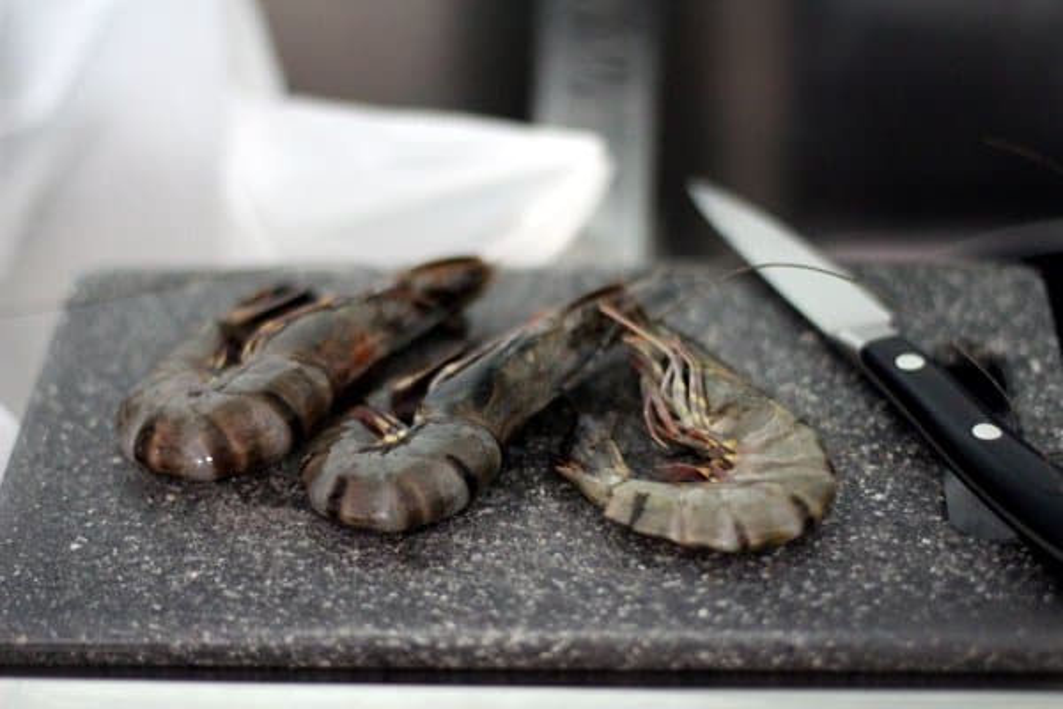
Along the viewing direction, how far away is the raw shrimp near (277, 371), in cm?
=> 69.0 centimeters.
